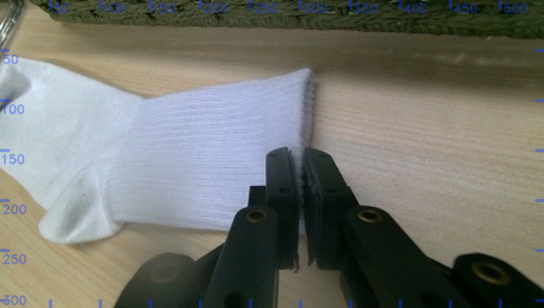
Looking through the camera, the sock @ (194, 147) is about 14.0 cm away.
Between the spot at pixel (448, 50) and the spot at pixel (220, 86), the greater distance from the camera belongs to the spot at pixel (220, 86).
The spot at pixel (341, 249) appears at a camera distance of 7.3 cm.
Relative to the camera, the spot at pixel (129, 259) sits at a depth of 13.6 cm.
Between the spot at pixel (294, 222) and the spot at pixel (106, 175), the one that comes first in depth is the spot at pixel (294, 222).
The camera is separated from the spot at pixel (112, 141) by 16.3 cm.
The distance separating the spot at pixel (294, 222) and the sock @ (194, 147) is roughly 8.3 cm.
